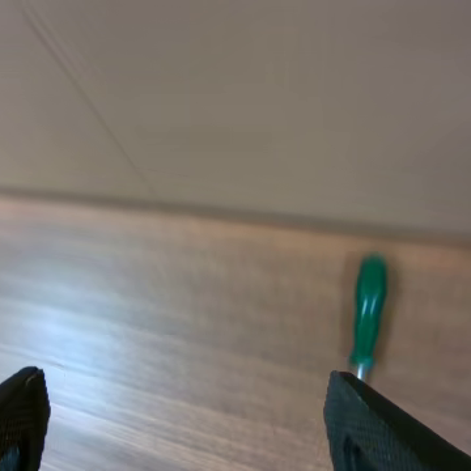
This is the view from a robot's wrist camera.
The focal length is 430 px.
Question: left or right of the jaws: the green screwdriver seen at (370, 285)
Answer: Right

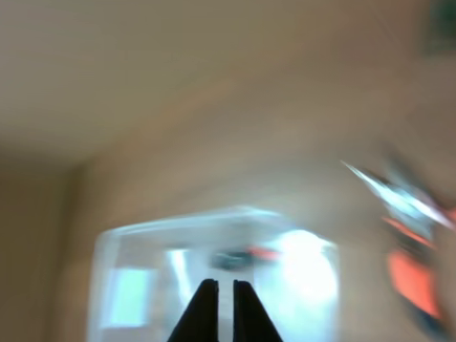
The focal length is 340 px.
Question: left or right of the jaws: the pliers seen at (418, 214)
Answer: Right

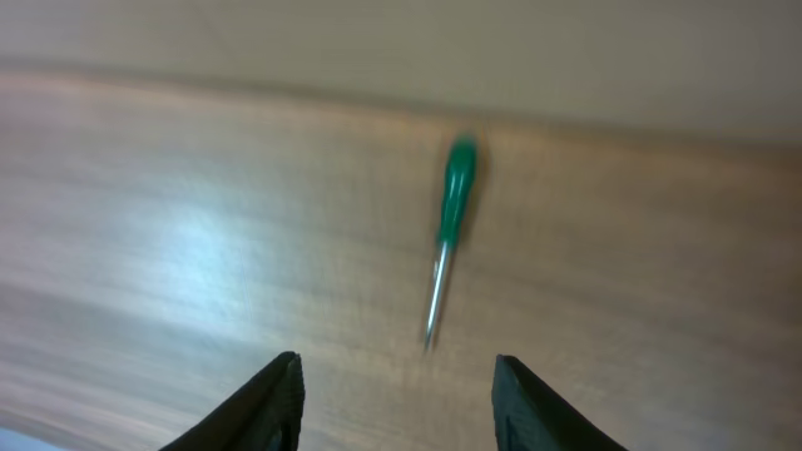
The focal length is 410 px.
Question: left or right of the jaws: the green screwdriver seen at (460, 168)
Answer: Right

